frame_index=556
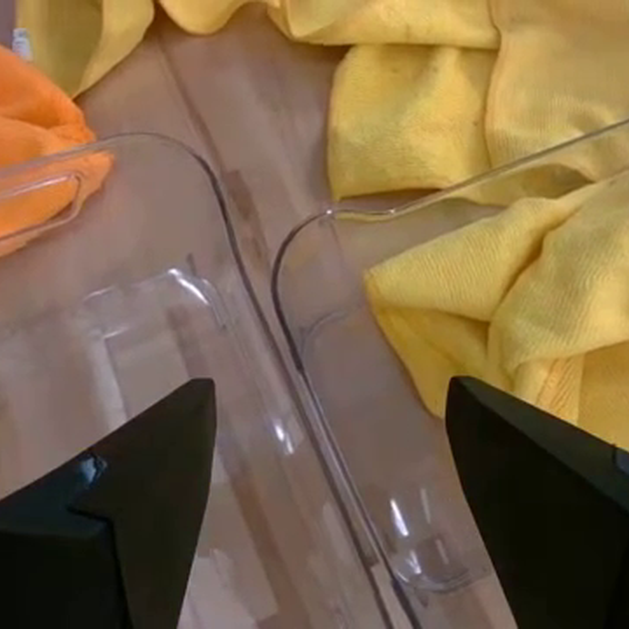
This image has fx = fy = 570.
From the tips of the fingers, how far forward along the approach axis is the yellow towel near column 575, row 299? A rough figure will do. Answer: 5 in
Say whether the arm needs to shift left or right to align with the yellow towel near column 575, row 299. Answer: right
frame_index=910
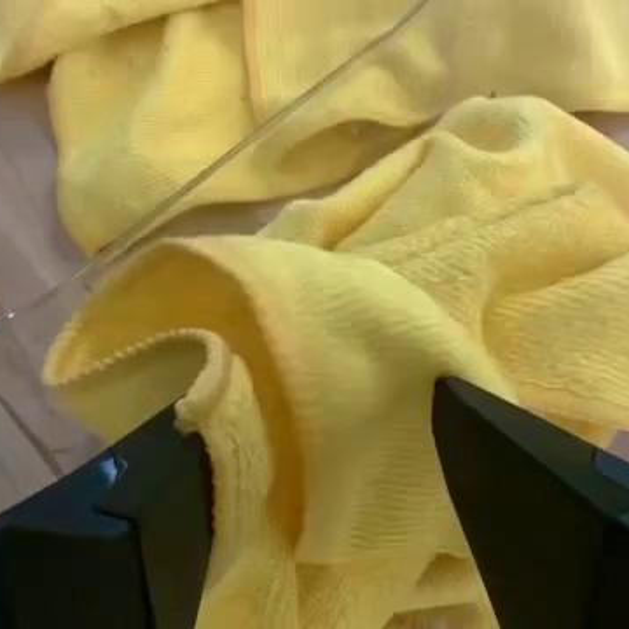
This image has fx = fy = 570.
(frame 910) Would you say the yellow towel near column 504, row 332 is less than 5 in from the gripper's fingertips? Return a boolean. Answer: true
